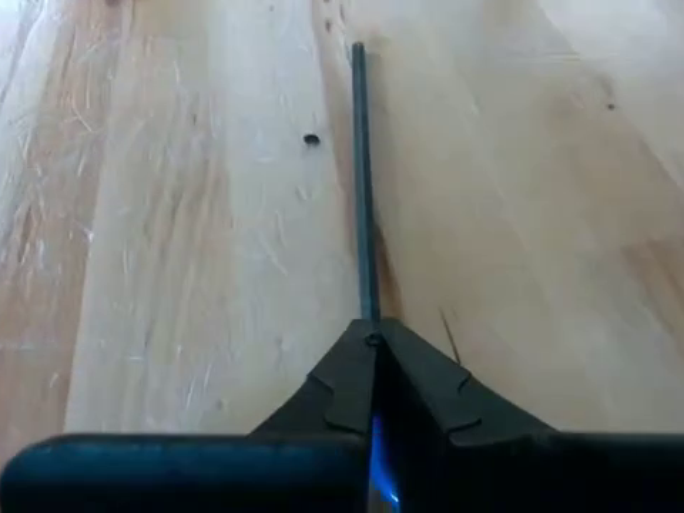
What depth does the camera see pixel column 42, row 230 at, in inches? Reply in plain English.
Pixel column 42, row 230 appears at a camera distance of 5.6 inches.
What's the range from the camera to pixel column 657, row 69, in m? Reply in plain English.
In this image, the depth of pixel column 657, row 69 is roughly 0.166 meters.
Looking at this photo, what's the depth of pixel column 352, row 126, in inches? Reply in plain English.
The distance from the camera to pixel column 352, row 126 is 6.3 inches.
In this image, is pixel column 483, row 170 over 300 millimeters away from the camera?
no
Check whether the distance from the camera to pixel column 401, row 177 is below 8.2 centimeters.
no
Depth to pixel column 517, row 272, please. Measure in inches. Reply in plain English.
Measured from the camera, pixel column 517, row 272 is 4.9 inches away.
